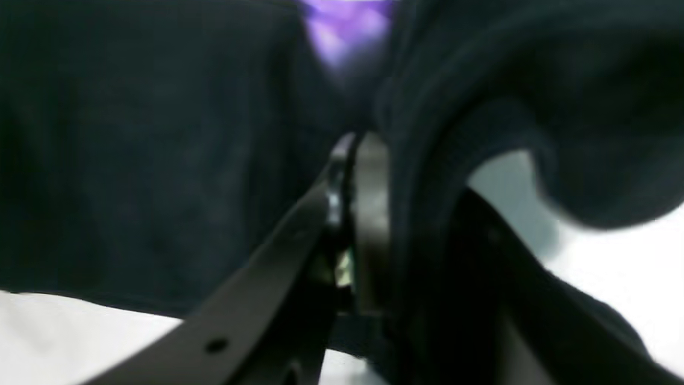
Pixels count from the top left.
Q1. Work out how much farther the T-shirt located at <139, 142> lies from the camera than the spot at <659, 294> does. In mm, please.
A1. 48 millimetres.

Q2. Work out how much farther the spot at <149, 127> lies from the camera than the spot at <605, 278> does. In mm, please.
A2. 39 millimetres.

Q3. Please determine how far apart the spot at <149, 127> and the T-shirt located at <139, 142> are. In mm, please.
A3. 11 millimetres.

